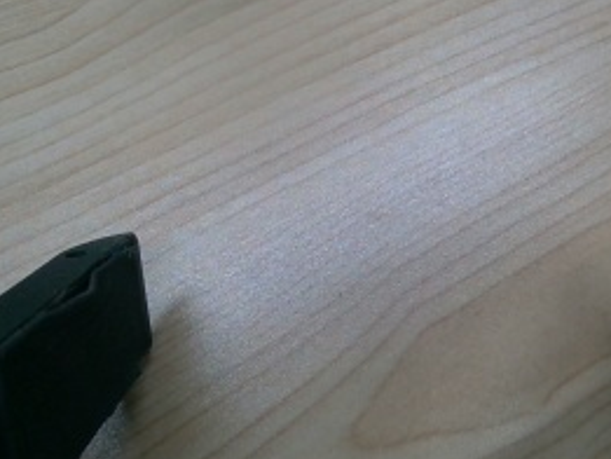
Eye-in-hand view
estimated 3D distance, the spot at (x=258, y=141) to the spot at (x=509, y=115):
5.9 centimetres
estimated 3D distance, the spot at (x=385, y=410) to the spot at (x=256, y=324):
2.9 centimetres
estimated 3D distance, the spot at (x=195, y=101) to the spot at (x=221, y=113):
0.8 centimetres
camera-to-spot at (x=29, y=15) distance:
14.1 centimetres
